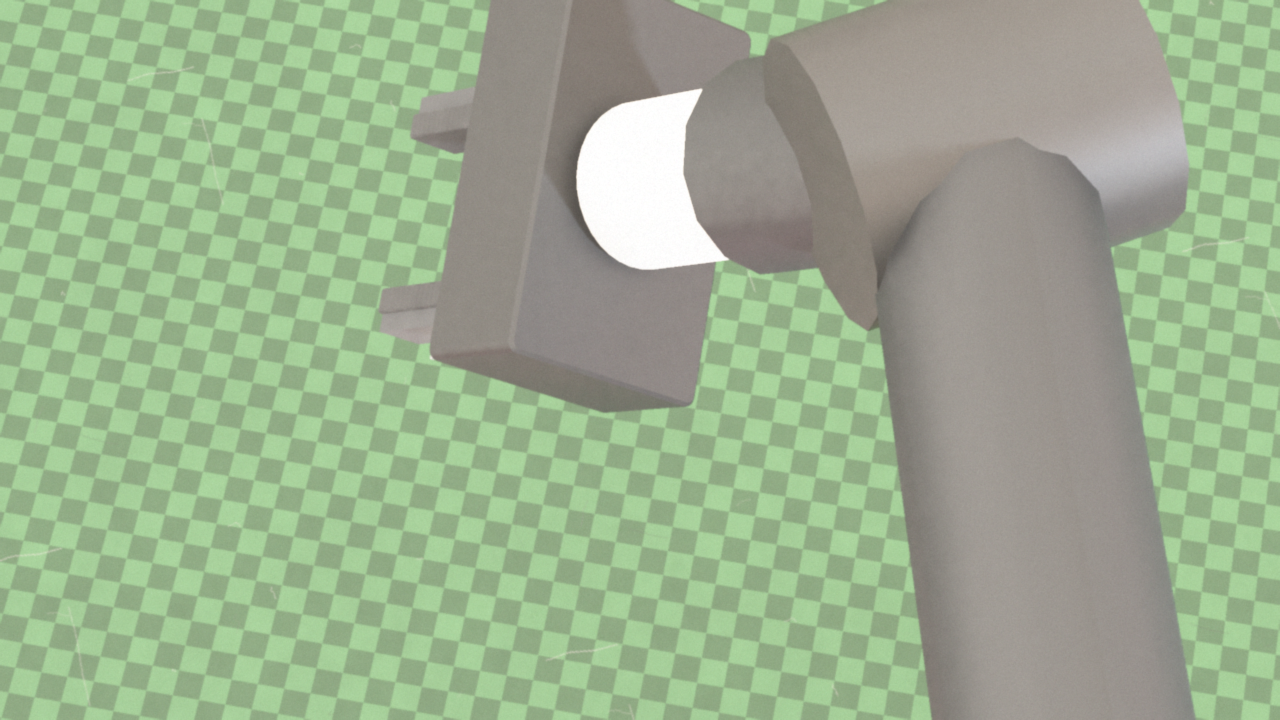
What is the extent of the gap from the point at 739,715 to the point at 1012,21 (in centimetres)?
129.1

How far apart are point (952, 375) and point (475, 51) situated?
4.948ft

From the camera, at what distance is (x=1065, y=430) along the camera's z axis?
2.302ft

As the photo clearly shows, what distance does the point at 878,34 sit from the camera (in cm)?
75.2

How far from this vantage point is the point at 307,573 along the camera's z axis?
80.59 inches

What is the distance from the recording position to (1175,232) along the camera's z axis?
2.146m

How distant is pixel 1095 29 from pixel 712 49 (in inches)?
6.29

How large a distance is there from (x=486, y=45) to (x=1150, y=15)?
1.386 m

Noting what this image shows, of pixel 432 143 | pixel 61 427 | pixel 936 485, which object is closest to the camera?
pixel 936 485

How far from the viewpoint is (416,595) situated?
2.041 meters

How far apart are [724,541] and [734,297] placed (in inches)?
6.34

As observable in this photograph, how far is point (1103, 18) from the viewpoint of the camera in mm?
749

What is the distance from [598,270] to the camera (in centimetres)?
85.9

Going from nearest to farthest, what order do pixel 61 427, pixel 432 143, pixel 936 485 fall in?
pixel 936 485, pixel 432 143, pixel 61 427

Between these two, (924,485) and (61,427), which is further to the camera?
(61,427)

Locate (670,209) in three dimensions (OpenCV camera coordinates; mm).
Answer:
(7, -36, 828)

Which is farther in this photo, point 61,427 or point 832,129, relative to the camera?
point 61,427

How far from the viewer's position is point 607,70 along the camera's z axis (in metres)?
0.865

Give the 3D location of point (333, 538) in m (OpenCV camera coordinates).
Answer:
(-0.181, 0.105, 2.057)

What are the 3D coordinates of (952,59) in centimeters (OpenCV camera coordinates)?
(6.7, -6.4, 74.5)

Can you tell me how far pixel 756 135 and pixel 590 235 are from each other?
78 millimetres

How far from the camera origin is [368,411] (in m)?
2.092
